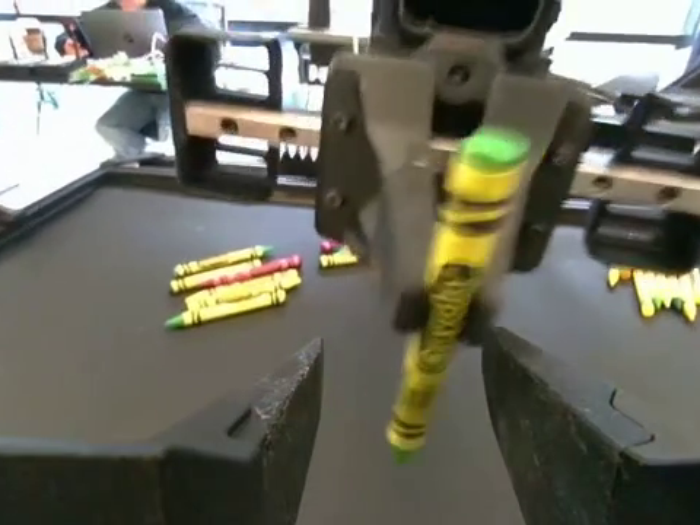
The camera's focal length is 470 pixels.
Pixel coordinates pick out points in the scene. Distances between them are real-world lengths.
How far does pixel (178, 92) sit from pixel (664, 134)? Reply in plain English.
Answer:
Looks like 15.2 centimetres.
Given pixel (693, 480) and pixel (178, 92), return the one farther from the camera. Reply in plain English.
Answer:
Pixel (178, 92) is the farther one.
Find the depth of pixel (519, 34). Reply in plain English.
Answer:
14.6 centimetres or so.
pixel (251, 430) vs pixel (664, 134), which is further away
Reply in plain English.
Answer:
Pixel (664, 134) is more distant.
